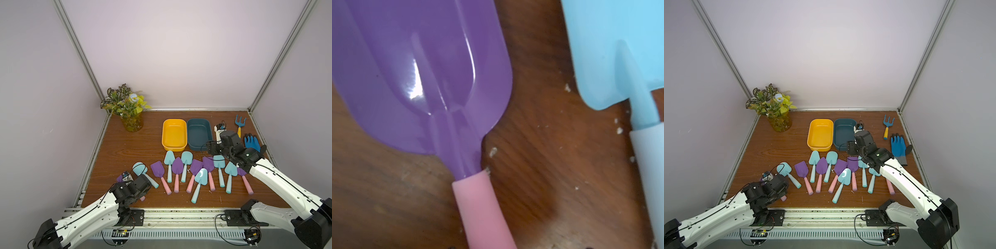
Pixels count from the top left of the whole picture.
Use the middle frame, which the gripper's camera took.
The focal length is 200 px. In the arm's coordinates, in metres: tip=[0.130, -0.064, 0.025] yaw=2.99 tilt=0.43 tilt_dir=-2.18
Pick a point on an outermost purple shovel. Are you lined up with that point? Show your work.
Outermost purple shovel: at (403, 42)
Going straight down, the gripper lands at: (514, 235)
Offset right in the picture ≈ -0.049 m
Offset up in the picture ≈ 0.087 m
Picture right, in the arm's axes = (cos(yaw), sin(yaw)) = (cos(2.99), sin(2.99)) = (-0.989, 0.151)
Picture up, in the arm's axes = (-sin(yaw), cos(yaw)) = (-0.151, -0.989)
Move = offset right · picture right + offset up · picture up = -0.049 · (-0.989, 0.151) + 0.087 · (-0.151, -0.989) = (0.035, -0.093) m
Goal = tip + move = (0.130, -0.064) + (0.035, -0.093) = (0.165, -0.157) m
Distance to move = √(0.035² + (-0.093)²) = 0.099 m
Lined up (within 0.02 m)? 0.099 ≥ 0.02, so no
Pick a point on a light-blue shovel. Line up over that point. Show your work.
Light-blue shovel: at (630, 18)
Going straight down, the gripper lands at: (514, 235)
Offset right in the picture ≈ 0.063 m
Offset up in the picture ≈ 0.104 m
Picture right, in the arm's axes = (cos(yaw), sin(yaw)) = (cos(2.99), sin(2.99)) = (-0.989, 0.151)
Picture up, in the arm's axes = (-sin(yaw), cos(yaw)) = (-0.151, -0.989)
Move = offset right · picture right + offset up · picture up = 0.063 · (-0.989, 0.151) + 0.104 · (-0.151, -0.989) = (-0.078, -0.093) m
Goal = tip + move = (0.130, -0.064) + (-0.078, -0.093) = (0.052, -0.157) m
Distance to move = √((-0.078)² + (-0.093)²) = 0.121 m
Lined up already (within 0.02 m)? 0.121 ≥ 0.02, so no
